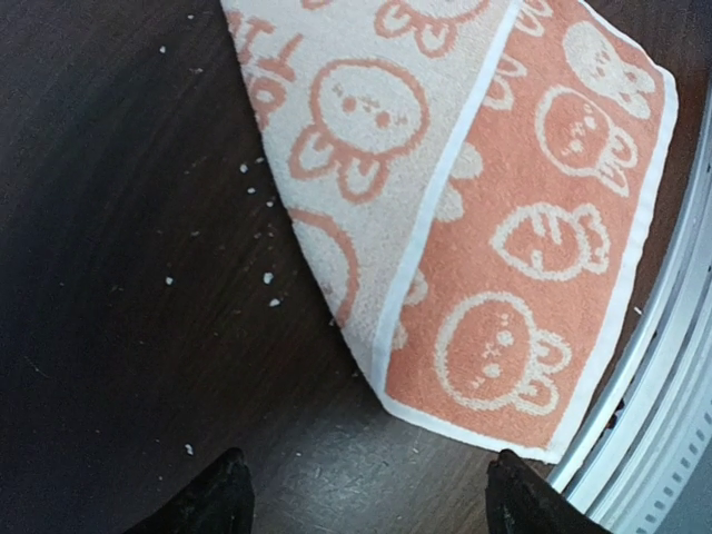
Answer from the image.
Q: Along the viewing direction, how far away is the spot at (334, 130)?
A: 14.4 centimeters
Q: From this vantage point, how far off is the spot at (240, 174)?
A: 14.2 centimeters
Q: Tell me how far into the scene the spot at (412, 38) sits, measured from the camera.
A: 14.7 centimeters
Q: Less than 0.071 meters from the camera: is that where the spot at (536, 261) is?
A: no
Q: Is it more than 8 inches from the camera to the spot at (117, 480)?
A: no
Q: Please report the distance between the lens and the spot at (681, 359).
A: 16.8 centimeters
